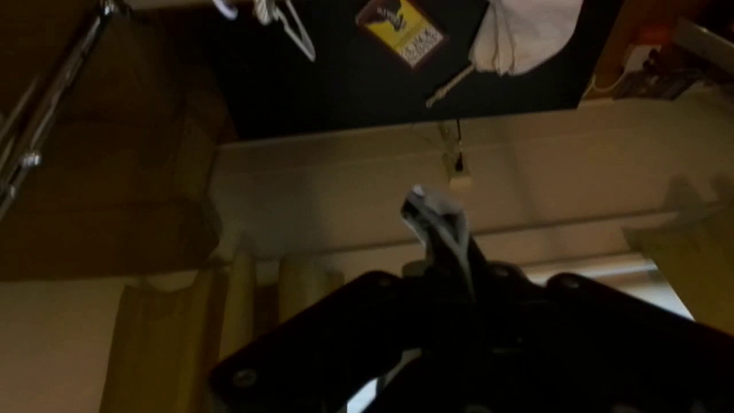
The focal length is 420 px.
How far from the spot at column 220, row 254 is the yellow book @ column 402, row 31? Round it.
35in
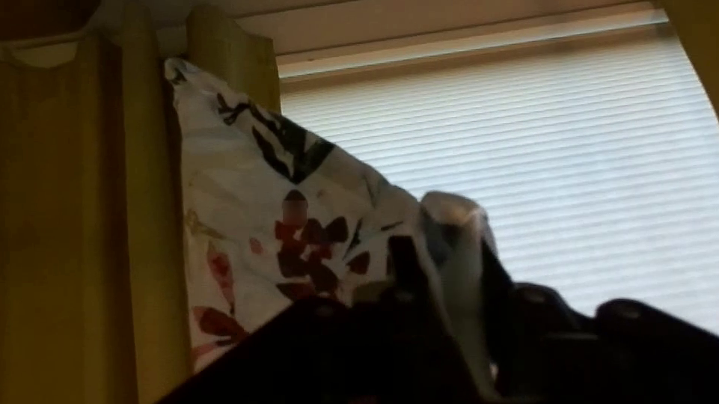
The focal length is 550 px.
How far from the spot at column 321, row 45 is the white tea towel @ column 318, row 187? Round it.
42in
